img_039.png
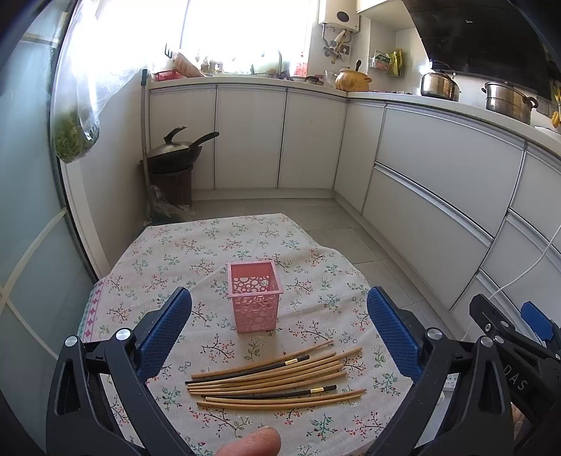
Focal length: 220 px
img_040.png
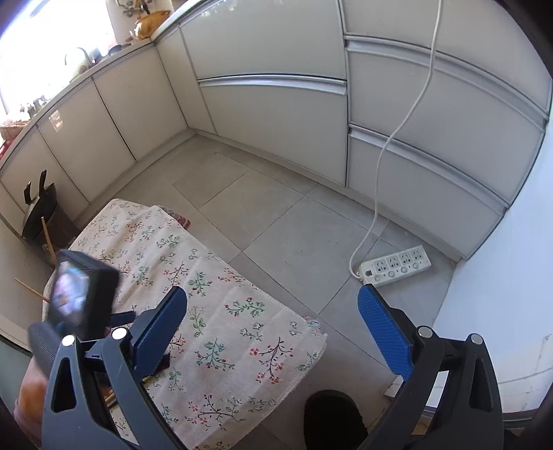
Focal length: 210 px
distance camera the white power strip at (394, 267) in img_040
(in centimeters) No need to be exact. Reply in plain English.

It's roughly 49 cm from the lens.

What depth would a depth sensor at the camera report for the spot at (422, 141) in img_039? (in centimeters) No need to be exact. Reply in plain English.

67 cm from the camera.

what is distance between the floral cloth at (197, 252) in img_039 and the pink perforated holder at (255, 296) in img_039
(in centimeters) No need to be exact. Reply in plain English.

Straight line: 26 cm.

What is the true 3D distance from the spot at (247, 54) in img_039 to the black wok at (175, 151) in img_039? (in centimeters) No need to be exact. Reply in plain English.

About 117 cm apart.

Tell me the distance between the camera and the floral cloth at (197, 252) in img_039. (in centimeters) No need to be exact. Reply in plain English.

Roughly 49 cm from the viewpoint.

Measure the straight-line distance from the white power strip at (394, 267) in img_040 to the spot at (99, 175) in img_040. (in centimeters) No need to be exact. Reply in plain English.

Close to 146 cm.

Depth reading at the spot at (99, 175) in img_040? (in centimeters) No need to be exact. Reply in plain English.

It's about 91 cm away.

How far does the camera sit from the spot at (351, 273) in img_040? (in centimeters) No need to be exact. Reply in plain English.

Roughly 53 cm from the viewpoint.

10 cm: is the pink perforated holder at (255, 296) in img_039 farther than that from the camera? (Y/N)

Y

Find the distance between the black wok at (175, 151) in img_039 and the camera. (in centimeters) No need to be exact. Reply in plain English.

Estimated at 82 cm.

